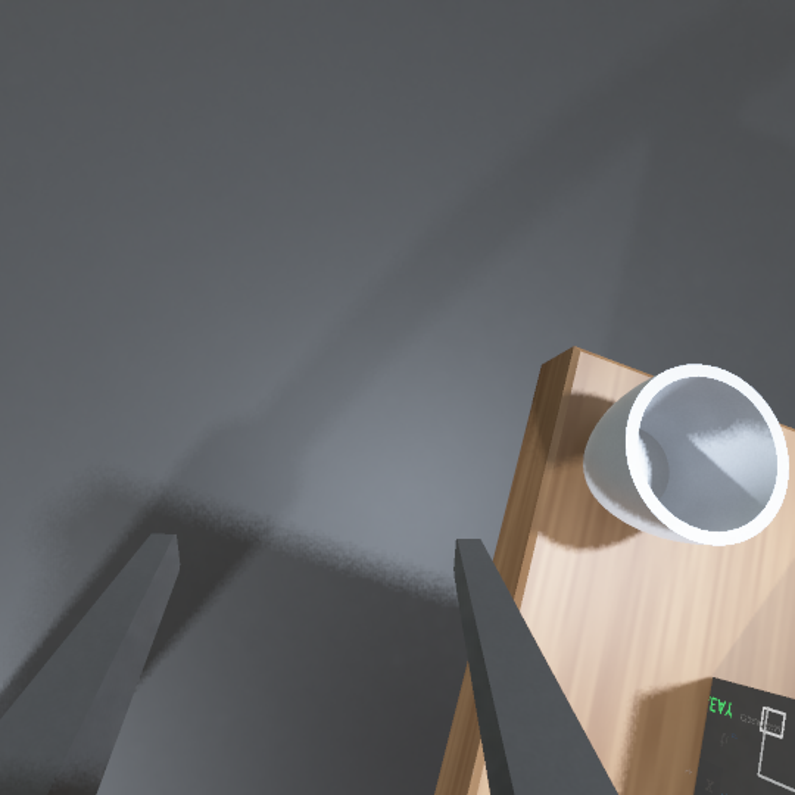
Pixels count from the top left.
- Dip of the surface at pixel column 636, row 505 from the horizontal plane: 87 degrees
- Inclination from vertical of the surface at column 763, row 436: 3 degrees
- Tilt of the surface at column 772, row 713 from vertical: 0 degrees
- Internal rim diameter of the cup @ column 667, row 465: 4.5 cm
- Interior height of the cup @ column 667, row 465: 3.8 cm
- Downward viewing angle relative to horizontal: 71 degrees
